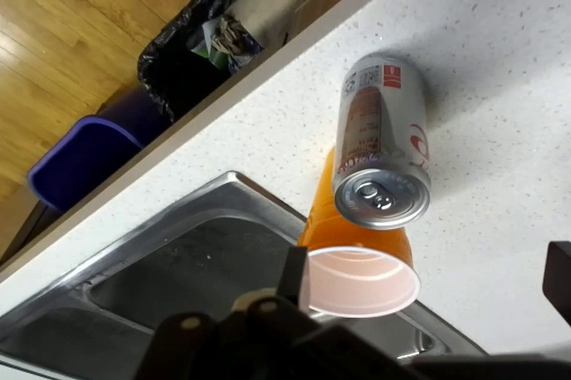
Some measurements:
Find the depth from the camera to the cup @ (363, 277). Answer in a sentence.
The distance from the camera to the cup @ (363, 277) is 33.6 cm.

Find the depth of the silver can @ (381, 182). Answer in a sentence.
The distance from the camera to the silver can @ (381, 182) is 23.9 cm.

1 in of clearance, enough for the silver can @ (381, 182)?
No.

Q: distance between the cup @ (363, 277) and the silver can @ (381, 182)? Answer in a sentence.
Measured in 3D, the distance from the cup @ (363, 277) to the silver can @ (381, 182) is 11.7 cm.

